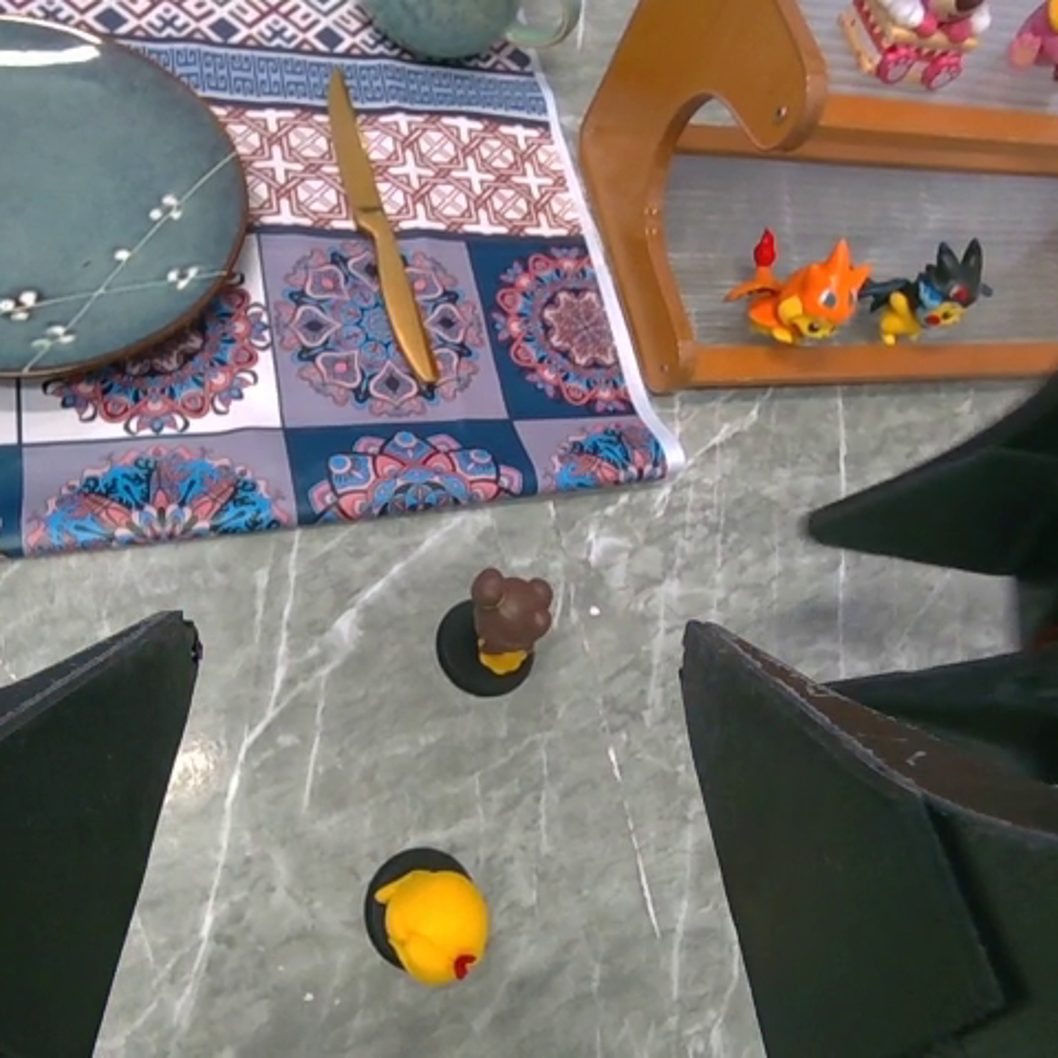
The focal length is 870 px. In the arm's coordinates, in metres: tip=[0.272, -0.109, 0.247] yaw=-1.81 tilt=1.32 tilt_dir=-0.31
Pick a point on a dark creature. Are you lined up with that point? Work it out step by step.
Dark creature: pixel (935, 289)
Where the gripper would land if lowered straight down: (304, 806)
Error right in the picture ≈ 0.310 m
Error up in the picture ≈ 0.278 m
Picture right, in the arm's axes = (cos(yaw), sin(yaw)) = (cos(-1.81), sin(-1.81)) = (-0.237, -0.972)
Picture up, in the arm's axes = (-sin(yaw), cos(yaw)) = (0.972, -0.237)
Move = error right * picture right + error up * picture up = 0.310 * (-0.237, -0.972) + 0.278 * (0.972, -0.237) = (0.197, -0.367) m
Target = tip + move = (0.272, -0.109) + (0.197, -0.367) = (0.469, -0.476) m
Length of the move = sqrt(0.197^2 + (-0.367)^2) = 0.417 m
Lined up (within 0.02 m)? 0.417 >= 0.02, so no
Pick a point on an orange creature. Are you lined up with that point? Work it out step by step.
Orange creature: pixel (805, 294)
Where the gripper would land if lowered straight down: (304, 806)
Error right in the picture ≈ 0.222 m
Error up in the picture ≈ 0.254 m
Picture right, in the arm's axes = (cos(yaw), sin(yaw)) = (cos(-1.81), sin(-1.81)) = (-0.237, -0.972)
Picture up, in the arm's axes = (-sin(yaw), cos(yaw)) = (0.972, -0.237)
Move = error right * picture right + error up * picture up = 0.222 * (-0.237, -0.972) + 0.254 * (0.972, -0.237) = (0.194, -0.276) m
Target = tip + move = (0.272, -0.109) + (0.194, -0.276) = (0.466, -0.385) m
Length of the move = sqrt(0.194^2 + (-0.276)^2) = 0.337 m
Lined up (within 0.02 m)? 0.337 >= 0.02, so no
